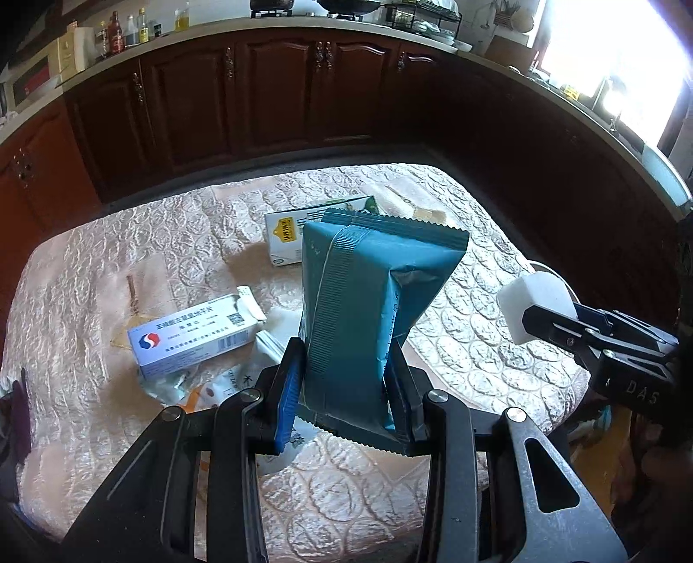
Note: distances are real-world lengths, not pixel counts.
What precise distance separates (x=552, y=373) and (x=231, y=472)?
0.982ft

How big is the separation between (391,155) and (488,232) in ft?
4.39

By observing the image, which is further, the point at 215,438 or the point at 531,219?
the point at 531,219

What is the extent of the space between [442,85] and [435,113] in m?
0.21

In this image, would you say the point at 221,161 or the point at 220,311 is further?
the point at 221,161

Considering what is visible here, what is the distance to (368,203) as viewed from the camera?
277 millimetres

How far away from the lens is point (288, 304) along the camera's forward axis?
0.837 ft

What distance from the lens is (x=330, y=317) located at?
102 mm

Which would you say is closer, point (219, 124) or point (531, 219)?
point (219, 124)

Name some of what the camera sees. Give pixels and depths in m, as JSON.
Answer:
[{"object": "blue-and-white medicine box", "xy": [190, 343], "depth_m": 0.178}, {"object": "teal snack packet", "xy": [369, 311], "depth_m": 0.095}]

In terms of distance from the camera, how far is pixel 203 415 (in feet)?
0.23

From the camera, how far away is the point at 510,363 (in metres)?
0.24

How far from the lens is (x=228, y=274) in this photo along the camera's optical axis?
267 millimetres

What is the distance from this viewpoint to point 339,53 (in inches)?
35.16

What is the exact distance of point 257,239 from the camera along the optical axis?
0.977 feet

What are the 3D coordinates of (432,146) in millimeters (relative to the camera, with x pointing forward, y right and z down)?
(1533, 574, -905)

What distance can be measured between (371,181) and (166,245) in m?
0.31

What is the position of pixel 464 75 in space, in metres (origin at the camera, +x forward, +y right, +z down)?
(1.051, 0.675, -1.172)
